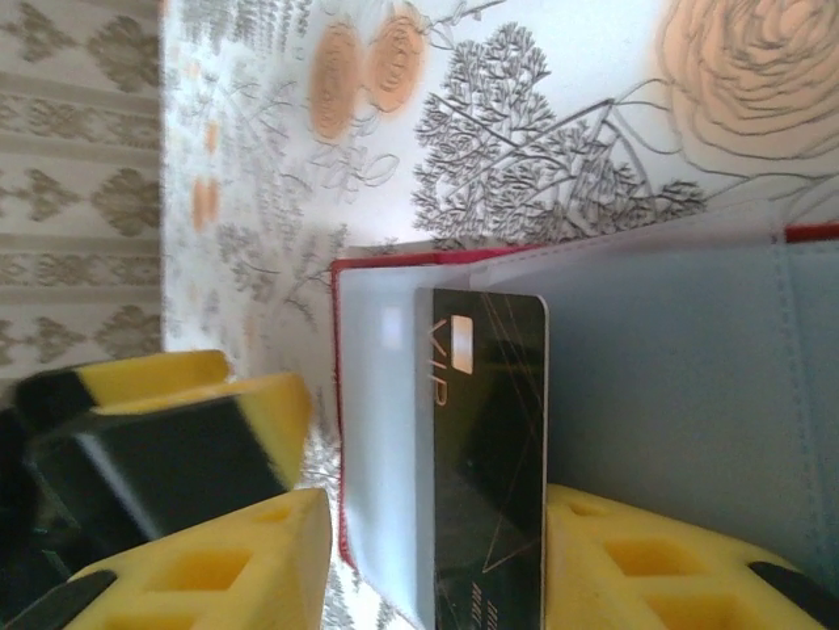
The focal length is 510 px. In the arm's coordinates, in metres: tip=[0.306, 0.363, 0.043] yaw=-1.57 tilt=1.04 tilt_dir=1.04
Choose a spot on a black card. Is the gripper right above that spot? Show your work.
Black card: pixel (485, 435)
Spot straight below the gripper: (476, 497)
Gap right in the picture ≈ 0.003 m
Gap up in the picture ≈ 0.012 m
Picture right, in the arm's axes = (cos(yaw), sin(yaw)) = (cos(-1.57), sin(-1.57)) = (0.001, -1.000)
Picture up, in the arm's axes = (-sin(yaw), cos(yaw)) = (1.000, 0.001)
Move = gap right × picture right + gap up × picture up = 0.003 × (0.001, -1.000) + 0.012 × (1.000, 0.001) = (0.012, -0.003) m
New position = tip + move = (0.306, 0.363) + (0.012, -0.003) = (0.318, 0.360) m
Length of the move = √(0.012² + (-0.003)²) = 0.012 m
Lined up (within 0.02 m)? 0.012 < 0.02, so yes
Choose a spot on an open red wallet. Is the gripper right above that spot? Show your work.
Open red wallet: pixel (345, 394)
Spot straight below the gripper: (476, 497)
Gap right in the picture ≈ -0.078 m
Gap up in the picture ≈ 0.010 m
Picture right, in the arm's axes = (cos(yaw), sin(yaw)) = (cos(-1.57), sin(-1.57)) = (0.001, -1.000)
Picture up, in the arm's axes = (-sin(yaw), cos(yaw)) = (1.000, 0.001)
Move = gap right × picture right + gap up × picture up = -0.078 × (0.001, -1.000) + 0.010 × (1.000, 0.001) = (0.010, 0.078) m
New position = tip + move = (0.306, 0.363) + (0.010, 0.078) = (0.316, 0.441) m
Length of the move = √(0.010² + 0.078²) = 0.079 m
Lined up (within 0.02 m)? 0.079 ≥ 0.02, so no
